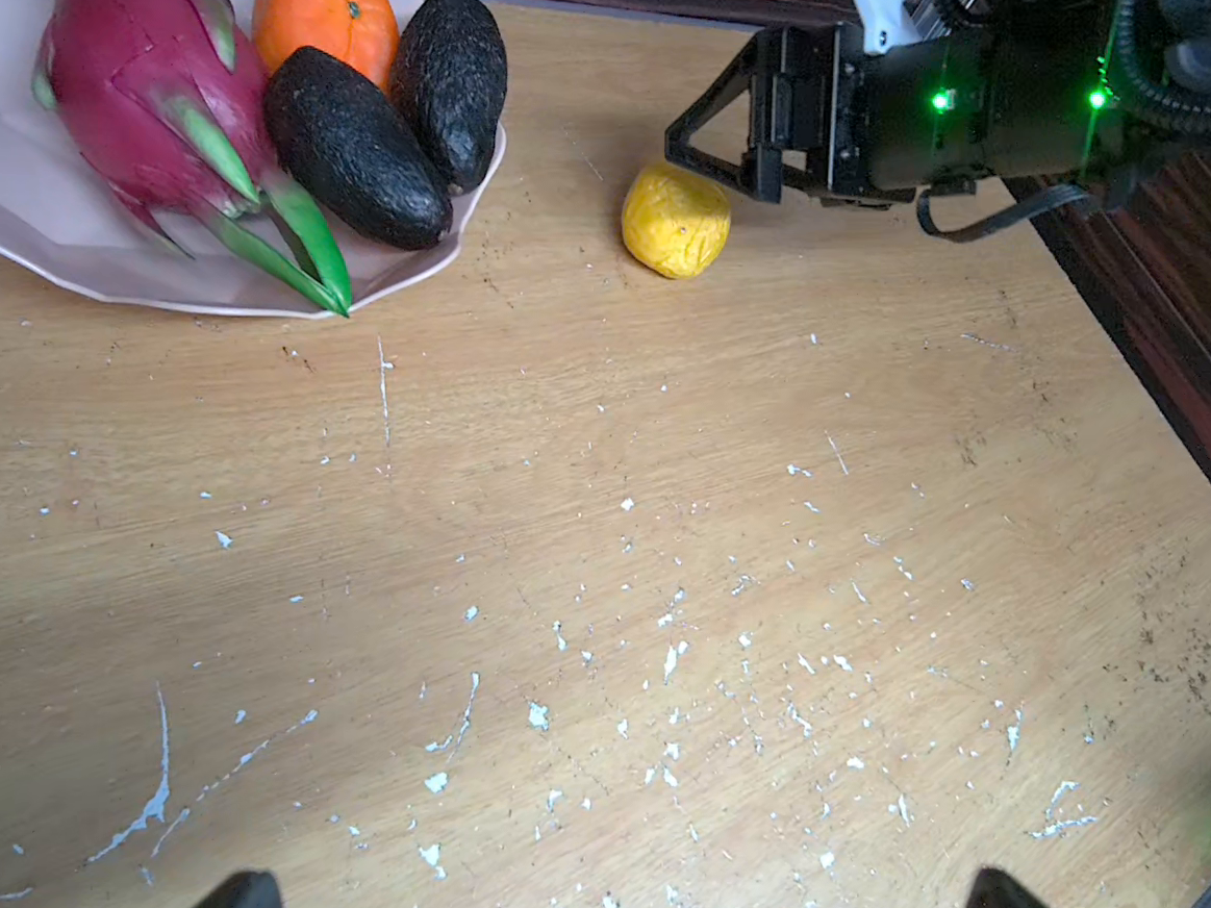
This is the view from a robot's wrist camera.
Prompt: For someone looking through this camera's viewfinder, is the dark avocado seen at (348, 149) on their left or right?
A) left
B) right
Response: A

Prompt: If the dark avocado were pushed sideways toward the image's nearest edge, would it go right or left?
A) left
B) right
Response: A

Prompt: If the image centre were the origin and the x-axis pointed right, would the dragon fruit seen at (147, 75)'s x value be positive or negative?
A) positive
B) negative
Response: B

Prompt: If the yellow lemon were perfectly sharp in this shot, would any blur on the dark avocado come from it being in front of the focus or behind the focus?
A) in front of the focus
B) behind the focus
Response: A

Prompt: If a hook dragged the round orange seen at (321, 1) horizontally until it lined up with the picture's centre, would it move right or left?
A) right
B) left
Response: A

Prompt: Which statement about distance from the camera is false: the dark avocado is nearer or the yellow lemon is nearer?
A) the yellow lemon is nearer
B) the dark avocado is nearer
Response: A

